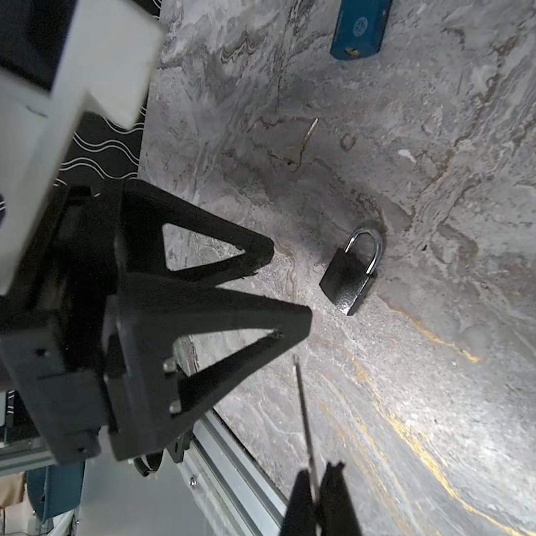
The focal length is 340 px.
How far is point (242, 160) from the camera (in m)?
0.328
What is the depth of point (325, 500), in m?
0.079
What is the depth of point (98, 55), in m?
0.090
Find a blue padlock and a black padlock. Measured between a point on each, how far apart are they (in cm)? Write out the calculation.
Blue padlock: pixel (360, 23), depth ≈ 20.9 cm
Black padlock: pixel (347, 279), depth ≈ 21.1 cm
Difference in the image plane ≈ 14.7 cm
Depth difference = 21.1 − 20.9 = 0.2 cm
Straight-line distance = √(difference in the image plane² + depth difference²) = √(14.7² + 0.2²) = 14.7 cm
